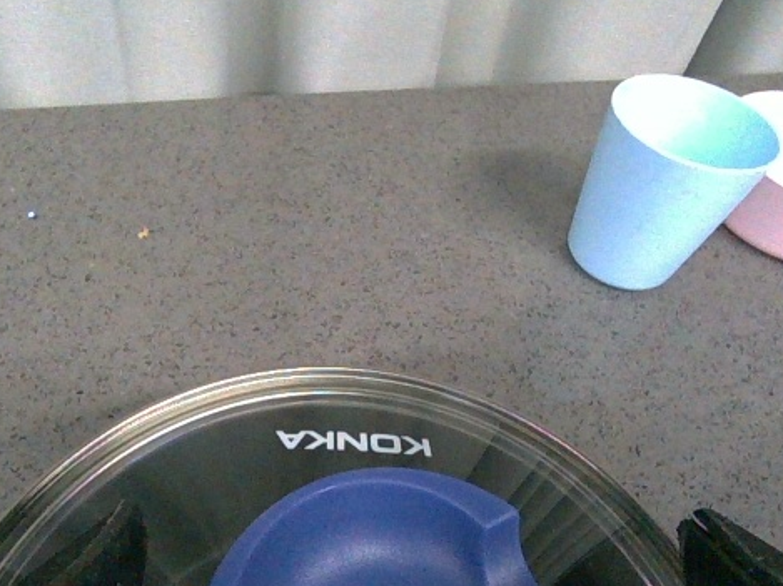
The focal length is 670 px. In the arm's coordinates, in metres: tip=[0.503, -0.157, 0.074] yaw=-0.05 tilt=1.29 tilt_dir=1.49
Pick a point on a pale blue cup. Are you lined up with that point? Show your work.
Pale blue cup: at (668, 204)
Where the gripper would land if lowered vertically: (404, 529)
Offset right in the picture ≈ 0.141 m
Offset up in the picture ≈ 0.207 m
Picture right, in the arm's axes = (cos(yaw), sin(yaw)) = (cos(-0.05), sin(-0.05)) = (0.999, -0.050)
Picture up, in the arm's axes = (-sin(yaw), cos(yaw)) = (0.050, 0.999)
Move = offset right × picture right + offset up × picture up = 0.141 × (0.999, -0.050) + 0.207 × (0.050, 0.999) = (0.151, 0.200) m
New position = tip + move = (0.503, -0.157) + (0.151, 0.200) = (0.654, 0.043) m
Length of the move = √(0.151² + 0.200²) = 0.251 m
Lined up (within 0.02 m)? 0.251 ≥ 0.02, so no
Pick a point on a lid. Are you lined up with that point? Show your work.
Lid: at (326, 424)
Where the gripper would land if lowered vertically: (404, 529)
Offset right in the picture ≈ -0.009 m
Offset up in the picture ≈ 0.052 m
Picture right, in the arm's axes = (cos(yaw), sin(yaw)) = (cos(-0.05), sin(-0.05)) = (0.999, -0.050)
Picture up, in the arm's axes = (-sin(yaw), cos(yaw)) = (0.050, 0.999)
Move = offset right × picture right + offset up × picture up = -0.009 × (0.999, -0.050) + 0.052 × (0.050, 0.999) = (-0.006, 0.052) m
New position = tip + move = (0.503, -0.157) + (-0.006, 0.052) = (0.497, -0.105) m
Length of the move = √((-0.006)² + 0.052²) = 0.052 m
Lined up (within 0.02 m)? 0.052 ≥ 0.02, so no
